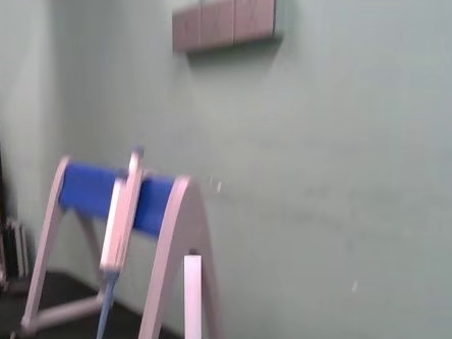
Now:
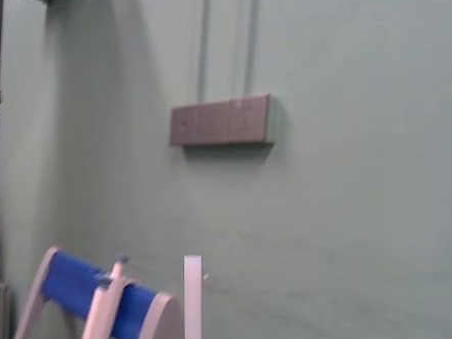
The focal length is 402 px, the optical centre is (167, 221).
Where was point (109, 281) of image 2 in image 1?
[126, 175]
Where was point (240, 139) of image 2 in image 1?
[247, 35]
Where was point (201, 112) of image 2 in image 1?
[203, 11]
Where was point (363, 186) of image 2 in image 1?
[380, 69]
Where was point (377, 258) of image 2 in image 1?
[394, 143]
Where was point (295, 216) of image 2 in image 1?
[308, 111]
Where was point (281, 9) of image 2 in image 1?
out of view
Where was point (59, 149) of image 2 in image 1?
[57, 76]
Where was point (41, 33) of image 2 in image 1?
out of view
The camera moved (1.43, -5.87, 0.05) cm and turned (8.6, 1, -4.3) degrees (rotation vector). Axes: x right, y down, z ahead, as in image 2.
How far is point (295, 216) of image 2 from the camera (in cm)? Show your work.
Same point in image 1: (308, 111)
Lens distortion: small
Without the rotation = (308, 111) rotated by (-8.6, -1, 4.3) degrees = (302, 184)
Parallax in y = 184 - 216 = -32 px
Pixels from centre = 184 - 221 = -37 px
Depth = (focal length * move down - pixels from centre * move ahead) / parallax = (402 * (-5.87) - (-37) * 0.05) / (-32) = (-2359.74 - (-1.85)) / (-32) = -2357.89 / (-32) = 73.7 cm
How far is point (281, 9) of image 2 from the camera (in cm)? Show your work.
Same point in image 1: out of view, so can't triangulate
Depth by eye ≈ 75.5 cm
